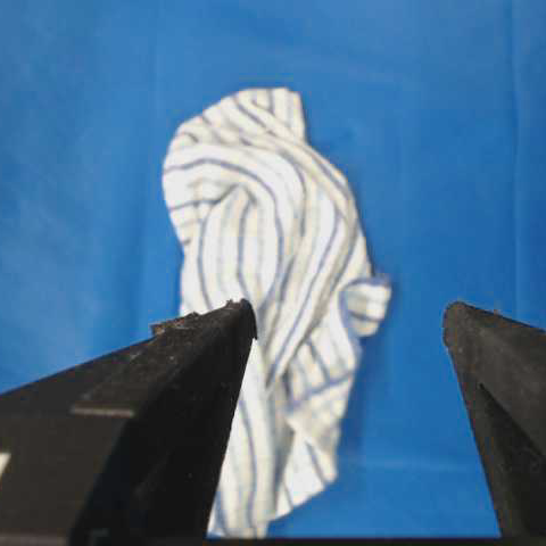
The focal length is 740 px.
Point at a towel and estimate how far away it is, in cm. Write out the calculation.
Pixel: (263, 213)
Edges: (256, 89), (311, 496)
Size in the image = sqrt((311 - 256)^2 + (496 - 89)^2) = 411 px
True size: about 28.1 cm
Depth = focal length * true size / size in the image = 740 * 28.1 / 411 = 50.6 cm
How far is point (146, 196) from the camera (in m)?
0.504
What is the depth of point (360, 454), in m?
0.504
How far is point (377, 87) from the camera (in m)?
0.550
